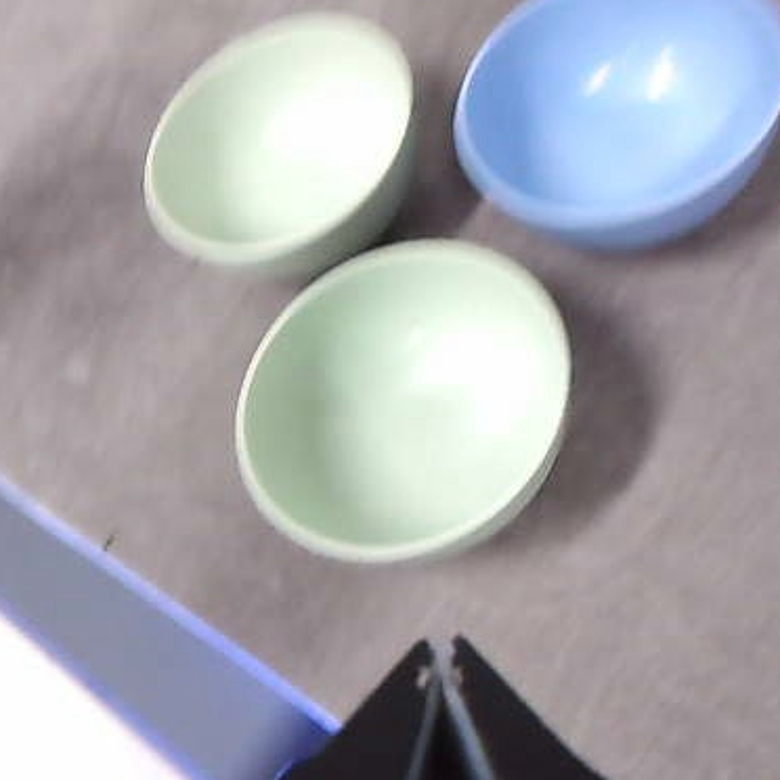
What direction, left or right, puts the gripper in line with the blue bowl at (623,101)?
right
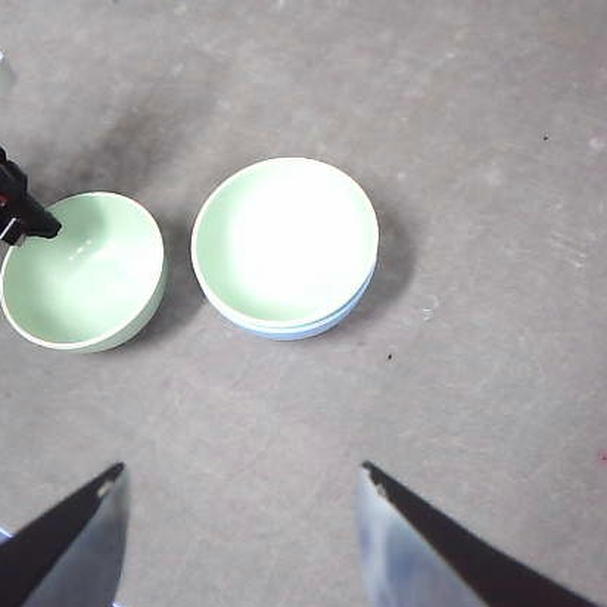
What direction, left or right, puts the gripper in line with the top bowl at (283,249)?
right
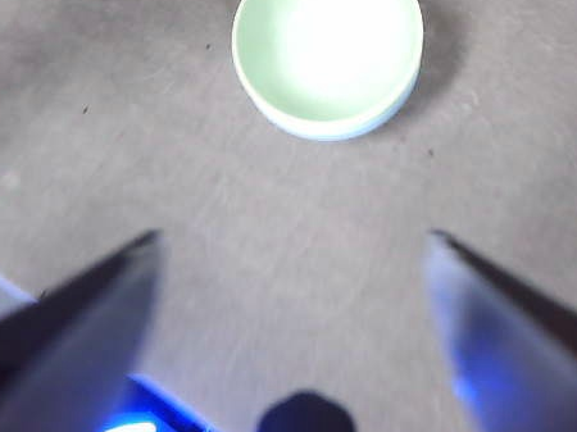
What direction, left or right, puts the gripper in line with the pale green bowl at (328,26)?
right
